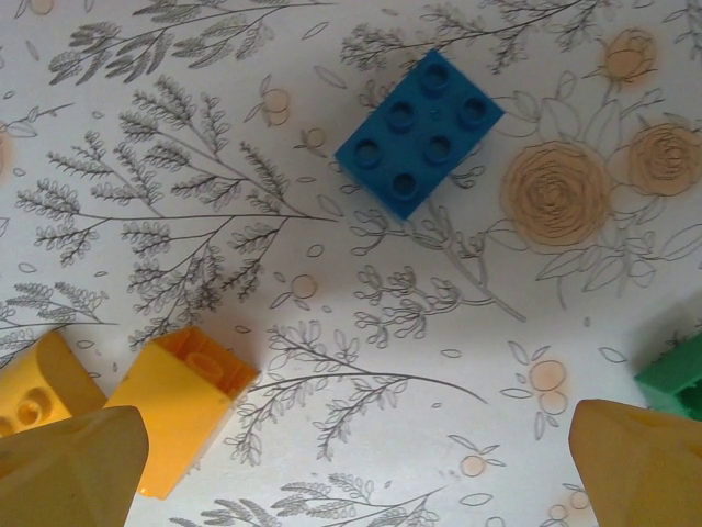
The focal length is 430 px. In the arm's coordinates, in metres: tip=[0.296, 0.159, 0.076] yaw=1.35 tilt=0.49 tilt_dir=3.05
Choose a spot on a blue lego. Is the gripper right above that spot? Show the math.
Blue lego: pixel (418, 122)
Going straight down, the gripper lands at: (370, 368)
Gap right in the image: about 0.018 m
Gap up in the image: about 0.082 m
Image right, in the arm's axes = (cos(yaw), sin(yaw)) = (cos(1.35), sin(1.35)) = (0.219, 0.976)
Image up, in the arm's axes = (-sin(yaw), cos(yaw)) = (-0.976, 0.219)
Move = gap right * image right + gap up * image up = 0.018 * (0.219, 0.976) + 0.082 * (-0.976, 0.219) = (-0.076, 0.036) m
Target = tip + move = (0.296, 0.159) + (-0.076, 0.036) = (0.220, 0.195) m
Distance to move = sqrt((-0.076)^2 + 0.036^2) = 0.084 m
Lined up (within 0.02 m)? 0.084 >= 0.02, so no
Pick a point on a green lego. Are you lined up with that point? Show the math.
Green lego: pixel (675, 378)
Going straight down, the gripper lands at: (370, 368)
Gap right in the image: about 0.098 m
Gap up in the image: about -0.002 m
Image right, in the arm's axes = (cos(yaw), sin(yaw)) = (cos(1.35), sin(1.35)) = (0.219, 0.976)
Image up, in the arm's axes = (-sin(yaw), cos(yaw)) = (-0.976, 0.219)
Move = gap right * image right + gap up * image up = 0.098 * (0.219, 0.976) + (-0.002) * (-0.976, 0.219) = (0.023, 0.095) m
Target = tip + move = (0.296, 0.159) + (0.023, 0.095) = (0.319, 0.254) m
Distance to move = sqrt(0.023^2 + 0.095^2) = 0.098 m
Lined up (within 0.02 m)? 0.098 >= 0.02, so no
